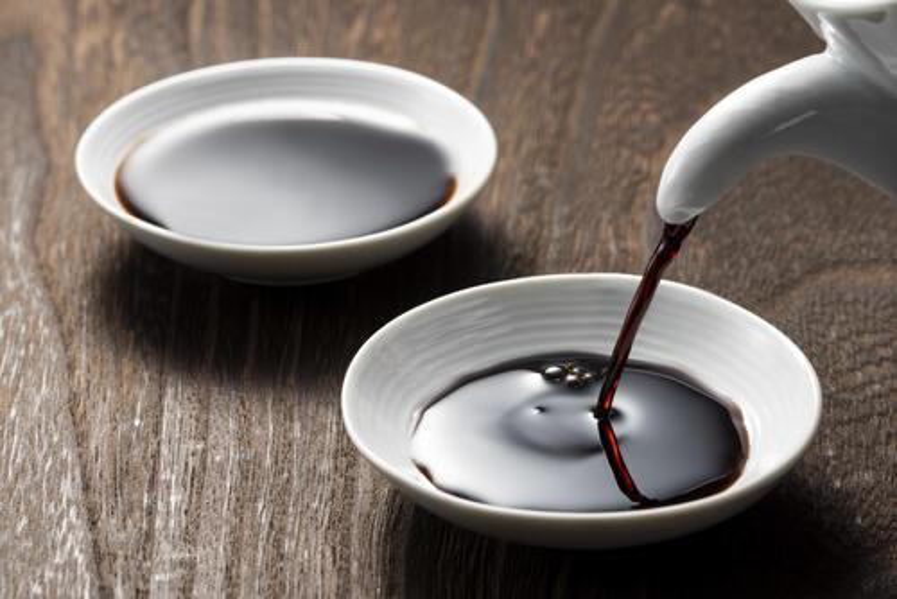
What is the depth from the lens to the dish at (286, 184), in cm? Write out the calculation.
Edge pixels: (74, 163), (496, 163)
Physical span parallel to the image plane ≈ 9.8 cm
Span in the image = 496 - 74 = 422 px
Focal length ≈ 2620 px
Distance = focal length * physical span / span in the image = 2620 * 9.8 / 422 = 60.8 cm
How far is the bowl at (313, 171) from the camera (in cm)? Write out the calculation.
Edge pixels: (74, 163), (496, 163)
Physical span parallel to the image plane ≈ 9.8 cm
Span in the image = 496 - 74 = 422 px
Distance = focal length * physical span / span in the image = 2620 * 9.8 / 422 = 60.8 cm
